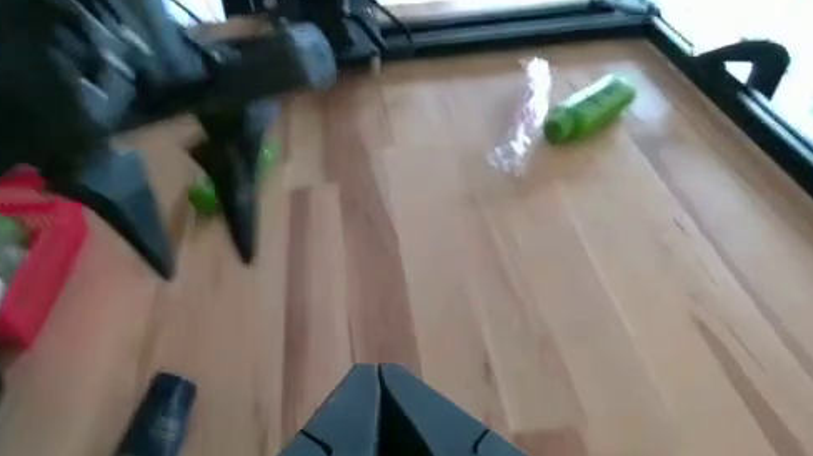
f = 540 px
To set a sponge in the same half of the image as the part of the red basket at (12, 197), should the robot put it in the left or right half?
Left.
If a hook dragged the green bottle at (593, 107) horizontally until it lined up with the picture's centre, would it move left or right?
Left.
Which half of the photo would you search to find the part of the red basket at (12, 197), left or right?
Left.
